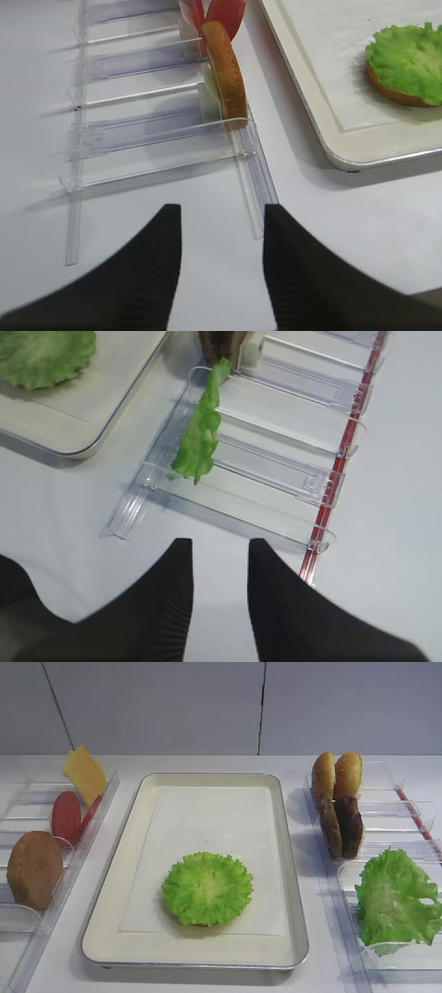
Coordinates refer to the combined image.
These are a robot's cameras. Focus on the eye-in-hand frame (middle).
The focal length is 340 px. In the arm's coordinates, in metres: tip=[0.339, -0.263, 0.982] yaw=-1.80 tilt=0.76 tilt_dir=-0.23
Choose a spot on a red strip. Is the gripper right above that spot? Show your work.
Red strip: at (345, 455)
Going straight down, the gripper lands at: (218, 593)
Offset right in the image ≈ 0.129 m
Offset up in the image ≈ 0.137 m
Image right, in the arm's axes = (cos(yaw), sin(yaw)) = (cos(-1.80), sin(-1.80)) = (-0.227, -0.974)
Image up, in the arm's axes = (-sin(yaw), cos(yaw)) = (0.974, -0.227)
Move = offset right × image right + offset up × image up = 0.129 × (-0.227, -0.974) + 0.137 × (0.974, -0.227) = (0.104, -0.157) m
Goal = tip + move = (0.339, -0.263) + (0.104, -0.157) = (0.443, -0.420) m
Length of the move = √(0.104² + (-0.157)²) = 0.188 m
Lined up (within 0.02 m)? 0.188 ≥ 0.02, so no
